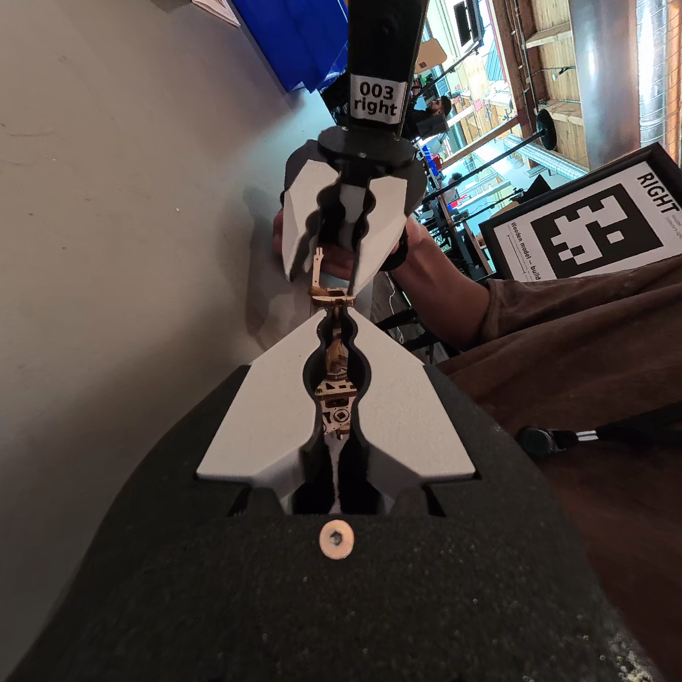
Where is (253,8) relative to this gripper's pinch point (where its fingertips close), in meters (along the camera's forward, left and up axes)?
(0.180, 0.102, 0.372)

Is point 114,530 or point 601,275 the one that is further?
point 601,275

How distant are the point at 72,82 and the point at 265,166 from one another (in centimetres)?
14.5

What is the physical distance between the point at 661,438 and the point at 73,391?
394 mm

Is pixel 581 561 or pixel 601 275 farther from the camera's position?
pixel 601 275

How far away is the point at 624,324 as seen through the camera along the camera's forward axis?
0.316m

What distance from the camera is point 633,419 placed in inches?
10.30

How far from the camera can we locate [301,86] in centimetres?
43.7

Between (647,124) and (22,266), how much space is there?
4589mm

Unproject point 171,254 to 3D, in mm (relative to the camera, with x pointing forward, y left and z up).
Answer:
(144, 85, 43)

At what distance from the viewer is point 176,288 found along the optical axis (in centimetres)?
13.9

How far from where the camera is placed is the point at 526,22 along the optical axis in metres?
4.422

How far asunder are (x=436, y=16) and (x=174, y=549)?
6827 millimetres

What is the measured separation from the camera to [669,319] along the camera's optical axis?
0.299 m

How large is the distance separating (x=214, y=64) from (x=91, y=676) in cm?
35.7

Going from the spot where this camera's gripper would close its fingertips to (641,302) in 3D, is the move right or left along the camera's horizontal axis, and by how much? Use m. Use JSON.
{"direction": "right", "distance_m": 0.324}

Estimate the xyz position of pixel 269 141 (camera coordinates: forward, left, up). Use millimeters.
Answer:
(284, 71, 199)

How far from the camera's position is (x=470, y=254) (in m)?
2.357

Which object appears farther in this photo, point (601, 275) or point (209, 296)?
point (601, 275)

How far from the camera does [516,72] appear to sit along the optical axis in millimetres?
4780

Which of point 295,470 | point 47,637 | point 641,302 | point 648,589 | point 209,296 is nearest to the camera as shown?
point 47,637

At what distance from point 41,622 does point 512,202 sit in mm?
2781

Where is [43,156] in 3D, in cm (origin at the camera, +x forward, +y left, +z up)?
(11.1, 11.5, 7.1)

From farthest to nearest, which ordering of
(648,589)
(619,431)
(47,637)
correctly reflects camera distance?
(619,431), (648,589), (47,637)

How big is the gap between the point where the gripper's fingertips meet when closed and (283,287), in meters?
0.081

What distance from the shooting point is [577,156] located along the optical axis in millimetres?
4529

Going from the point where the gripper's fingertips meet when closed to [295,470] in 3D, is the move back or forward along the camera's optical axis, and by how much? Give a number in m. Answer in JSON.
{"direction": "back", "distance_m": 0.084}
